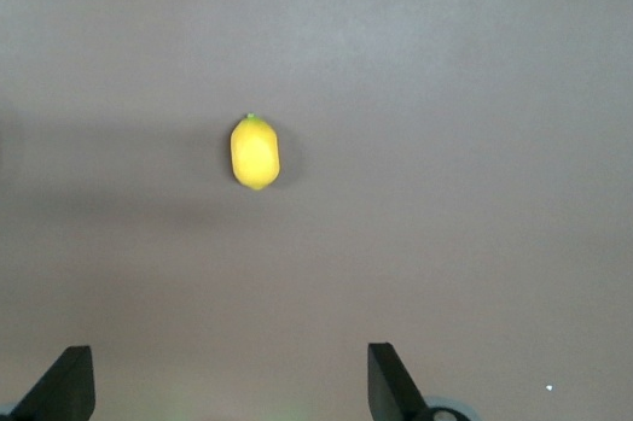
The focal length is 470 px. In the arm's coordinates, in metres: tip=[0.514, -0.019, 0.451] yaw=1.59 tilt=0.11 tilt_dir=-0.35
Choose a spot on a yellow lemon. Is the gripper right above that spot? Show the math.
Yellow lemon: at (253, 139)
Spot straight below the gripper: (263, 159)
Gap right in the picture: about -0.012 m
Gap up in the picture: about 0.023 m
Picture right, in the arm's axes = (cos(yaw), sin(yaw)) = (cos(1.59), sin(1.59)) = (-0.019, 1.000)
Picture up, in the arm's axes = (-sin(yaw), cos(yaw)) = (-1.000, -0.019)
Move = gap right * picture right + gap up * picture up = -0.012 * (-0.019, 1.000) + 0.023 * (-1.000, -0.019) = (-0.023, -0.012) m
New position = tip + move = (0.514, -0.019) + (-0.023, -0.012) = (0.491, -0.031) m
Length of the move = sqrt((-0.023)^2 + (-0.012)^2) = 0.026 m
Lined up (within 0.02 m)? 0.026 >= 0.02, so no
